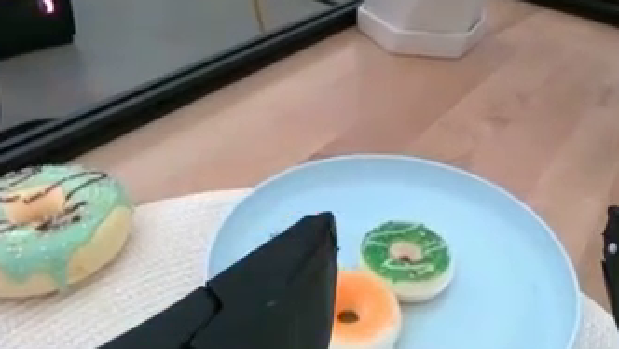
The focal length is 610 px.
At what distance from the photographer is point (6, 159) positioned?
1.249 feet

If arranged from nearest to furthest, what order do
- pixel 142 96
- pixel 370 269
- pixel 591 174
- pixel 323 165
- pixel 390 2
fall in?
1. pixel 370 269
2. pixel 323 165
3. pixel 591 174
4. pixel 142 96
5. pixel 390 2

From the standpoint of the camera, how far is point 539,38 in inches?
24.39

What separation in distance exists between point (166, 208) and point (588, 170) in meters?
0.287

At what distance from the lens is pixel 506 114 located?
48.0cm

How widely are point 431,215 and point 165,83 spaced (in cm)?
22.5

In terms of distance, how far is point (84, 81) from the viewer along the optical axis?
221.2cm

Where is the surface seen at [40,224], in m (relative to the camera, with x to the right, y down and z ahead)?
(-0.127, 0.023, 0.316)

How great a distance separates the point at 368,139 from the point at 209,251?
0.168 meters

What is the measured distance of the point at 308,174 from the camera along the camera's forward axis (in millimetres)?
375

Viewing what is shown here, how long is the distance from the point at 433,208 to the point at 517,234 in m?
0.054

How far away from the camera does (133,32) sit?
2.573 m

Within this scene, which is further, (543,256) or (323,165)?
(323,165)

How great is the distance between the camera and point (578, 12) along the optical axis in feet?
2.258

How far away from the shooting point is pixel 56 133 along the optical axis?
406 millimetres

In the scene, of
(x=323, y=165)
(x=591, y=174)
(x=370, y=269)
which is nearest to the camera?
(x=370, y=269)

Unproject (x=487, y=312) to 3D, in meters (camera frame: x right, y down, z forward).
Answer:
(0.092, 0.071, 0.307)

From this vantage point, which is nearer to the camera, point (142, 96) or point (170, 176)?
point (170, 176)

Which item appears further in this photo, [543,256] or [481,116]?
[481,116]

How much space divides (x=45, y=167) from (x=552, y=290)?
285 mm

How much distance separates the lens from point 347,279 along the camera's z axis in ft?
0.981

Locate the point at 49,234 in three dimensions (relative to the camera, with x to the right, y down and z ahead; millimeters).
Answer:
(-121, 27, 312)
